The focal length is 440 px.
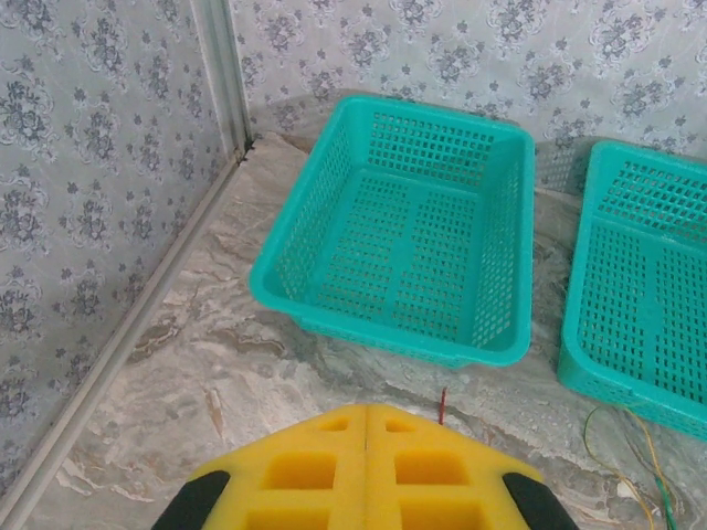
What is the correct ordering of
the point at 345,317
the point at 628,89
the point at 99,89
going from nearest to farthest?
the point at 345,317 → the point at 99,89 → the point at 628,89

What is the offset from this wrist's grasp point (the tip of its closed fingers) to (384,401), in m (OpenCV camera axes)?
(0.026, 0.106, 0.357)

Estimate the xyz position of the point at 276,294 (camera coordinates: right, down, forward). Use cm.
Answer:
(-8.2, 2.9, 43.5)

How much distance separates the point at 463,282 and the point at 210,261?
1.043ft

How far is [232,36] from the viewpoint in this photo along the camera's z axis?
0.587m

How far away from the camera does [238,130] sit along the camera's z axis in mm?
687

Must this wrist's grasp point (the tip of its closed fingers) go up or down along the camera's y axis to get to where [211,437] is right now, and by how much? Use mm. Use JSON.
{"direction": "down", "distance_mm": 132}

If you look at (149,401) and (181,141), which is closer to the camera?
(149,401)

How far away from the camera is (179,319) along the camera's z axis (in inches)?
19.43

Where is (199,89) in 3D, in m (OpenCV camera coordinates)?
(-0.220, -0.242, 0.593)

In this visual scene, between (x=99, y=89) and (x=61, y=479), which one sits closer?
(x=61, y=479)

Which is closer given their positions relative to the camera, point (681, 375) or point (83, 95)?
point (83, 95)

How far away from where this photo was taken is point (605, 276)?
0.558 m

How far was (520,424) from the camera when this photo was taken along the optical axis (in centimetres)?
44.2

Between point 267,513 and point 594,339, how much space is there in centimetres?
53.1

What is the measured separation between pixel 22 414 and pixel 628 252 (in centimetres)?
73.4

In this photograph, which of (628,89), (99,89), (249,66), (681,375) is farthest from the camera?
(249,66)

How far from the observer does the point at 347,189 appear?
620 millimetres

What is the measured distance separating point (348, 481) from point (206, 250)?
0.532 metres

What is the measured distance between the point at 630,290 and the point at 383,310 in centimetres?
31.9

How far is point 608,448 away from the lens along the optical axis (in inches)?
17.03

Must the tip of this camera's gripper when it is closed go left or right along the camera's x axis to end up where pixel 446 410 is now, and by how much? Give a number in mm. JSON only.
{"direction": "right", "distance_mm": 90}

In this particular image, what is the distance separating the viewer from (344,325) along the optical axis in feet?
1.243

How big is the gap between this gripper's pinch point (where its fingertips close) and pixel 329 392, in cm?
37.4

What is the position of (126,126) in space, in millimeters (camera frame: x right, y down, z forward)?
(-254, -152, 470)

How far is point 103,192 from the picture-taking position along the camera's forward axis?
18.00 inches

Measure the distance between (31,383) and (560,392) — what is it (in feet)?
1.781
